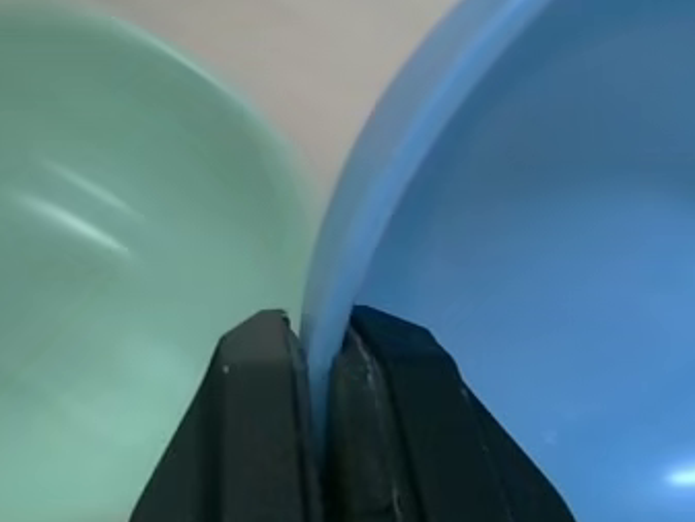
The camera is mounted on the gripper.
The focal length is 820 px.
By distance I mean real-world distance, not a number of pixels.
- how far away is pixel (60, 405) from pixel (601, 494)
- 14.1 cm
- I'd like to know which is nearer the camera: pixel (601, 494) or pixel (13, 296).
- pixel (601, 494)
- is the camera less than 40 cm away from pixel (60, 405)
- yep
- Of the two, pixel (691, 467) and pixel (366, 213), which one is farther back?
- pixel (691, 467)
- Depth to pixel (545, 312), please.
- 13.0 cm
- So how far away from us is pixel (594, 333) in this picture?
- 13.6 cm
- How far is pixel (691, 467) located from pixel (13, 296)?
- 17.4 cm
- Estimate the true distance between pixel (594, 333) and pixel (545, 312).
- 1.2 cm
